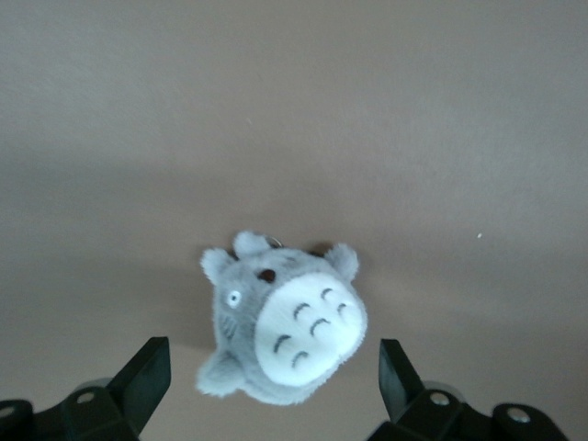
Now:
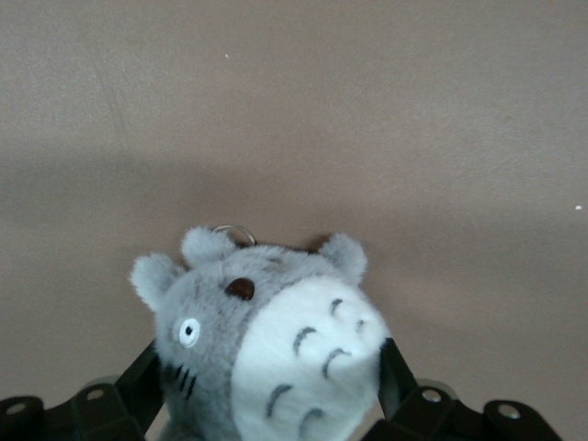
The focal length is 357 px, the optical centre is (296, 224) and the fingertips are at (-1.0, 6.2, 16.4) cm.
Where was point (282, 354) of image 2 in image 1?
[286, 317]
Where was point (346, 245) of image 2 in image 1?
[343, 252]
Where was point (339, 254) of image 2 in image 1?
[337, 258]
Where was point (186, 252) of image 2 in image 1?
[237, 249]
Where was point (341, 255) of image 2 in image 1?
[338, 259]
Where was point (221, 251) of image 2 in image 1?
[260, 250]
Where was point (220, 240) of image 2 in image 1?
[260, 242]
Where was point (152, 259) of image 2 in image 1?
[214, 251]
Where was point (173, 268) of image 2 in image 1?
[227, 259]
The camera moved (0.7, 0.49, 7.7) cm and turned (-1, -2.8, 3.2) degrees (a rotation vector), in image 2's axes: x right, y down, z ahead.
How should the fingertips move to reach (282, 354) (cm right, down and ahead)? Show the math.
Same point in image 1: (286, 317)
Lens distortion: small
Corrected for the turn = (286, 317) rotated by (1, 2.8, -3.2) degrees = (308, 310)
Shift in y = 310 − 354 = -44 px
Pixels from centre = 310 − 224 = 86 px
Depth = (focal length × move down − pixels from centre × move ahead) ÷ shift = (357 × 0.49 − 86 × 7.7) ÷ (-44) = (174.93 − 662.2) ÷ (-44) = -487.27 ÷ (-44) = 11.1 cm
Right of the camera = (x − centre x) × depth ÷ focal length = (282 − 296) × 11.1 ÷ 357 = -0.4 cm
Down from the camera = (y − centre y) × depth ÷ focal length = (354 − 224) × 11.1 ÷ 357 = 4.0 cm
Offset = (right, down, depth) − fingertips = (-0.4, 4.0, 11.1) − (-1.0, 6.2, 16.4) = (0.6, -2.2, -5.3) cm
Between the fingers? no
